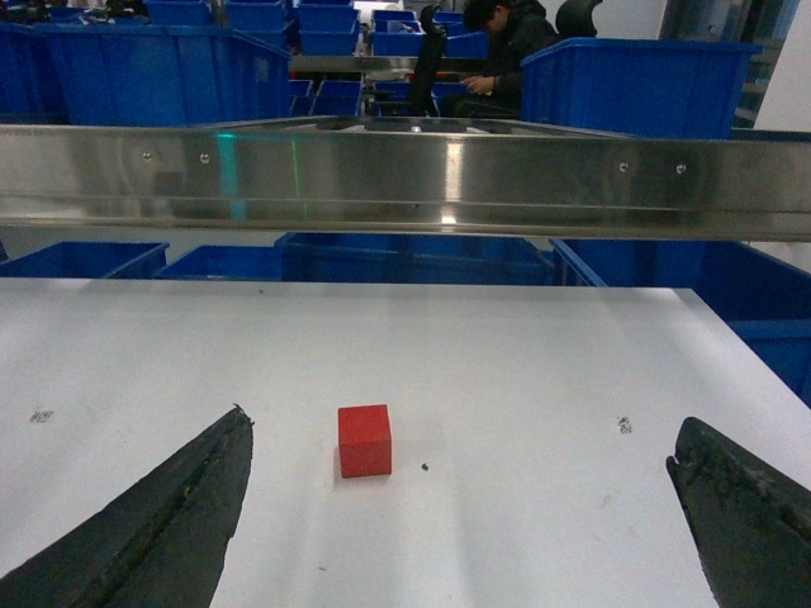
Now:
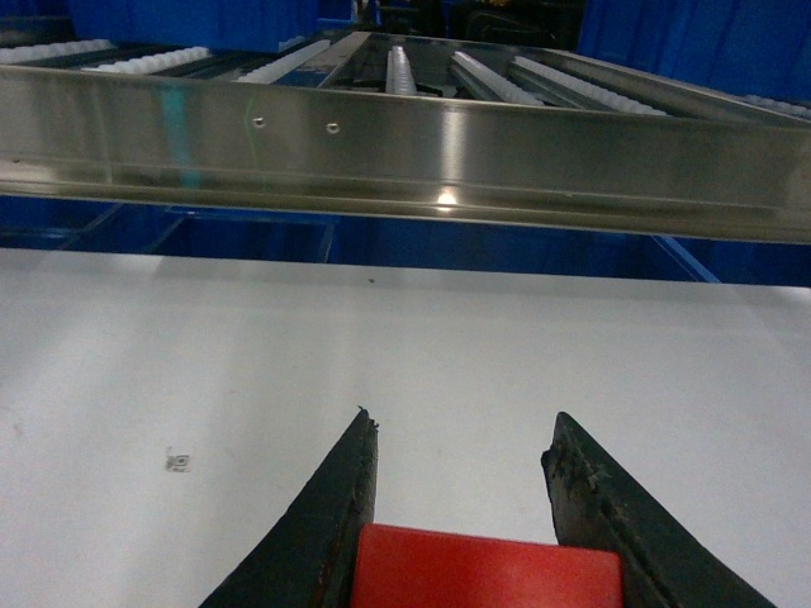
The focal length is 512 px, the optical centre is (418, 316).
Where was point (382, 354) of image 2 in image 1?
[247, 341]
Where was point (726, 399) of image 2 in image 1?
[550, 371]
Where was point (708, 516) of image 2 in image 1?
[492, 454]
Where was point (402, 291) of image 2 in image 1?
[284, 298]
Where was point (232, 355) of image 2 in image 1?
[119, 344]
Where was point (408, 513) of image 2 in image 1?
hidden
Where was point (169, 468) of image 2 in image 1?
[33, 419]
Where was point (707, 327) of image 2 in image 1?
[557, 319]
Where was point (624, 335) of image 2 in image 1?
[474, 326]
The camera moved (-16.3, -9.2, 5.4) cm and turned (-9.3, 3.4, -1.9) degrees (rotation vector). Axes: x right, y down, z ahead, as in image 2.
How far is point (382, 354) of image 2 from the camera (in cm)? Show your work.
Match in image 1: (247, 341)
Lens distortion: small
Corrected for the turn = (247, 341) rotated by (9.3, -3.4, 1.9) degrees = (212, 251)
Disparity in x = 212 − 382 = -170 px
Pixels from centre = 212 − 418 = -206 px
Depth = (focal length × move right − pixels from centre × move ahead) / disparity = (512 × (-16.3) − (-206) × 5.4) / (-170) = (-8345.6 − (-1112.4)) / (-170) = -7233.2 / (-170) = 42.5 cm
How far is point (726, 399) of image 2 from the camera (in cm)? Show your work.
Match in image 1: (550, 371)
Lens distortion: small
Corrected for the turn = (550, 371) rotated by (9.3, -3.4, 1.9) degrees = (517, 291)
Disparity in x = 517 − 726 = -209 px
Pixels from centre = 517 − 418 = 99 px
Depth = (focal length × move right − pixels from centre × move ahead) / disparity = (512 × (-16.3) − 99 × 5.4) / (-209) = (-8345.6 − 534.6) / (-209) = -8880.2 / (-209) = 42.5 cm
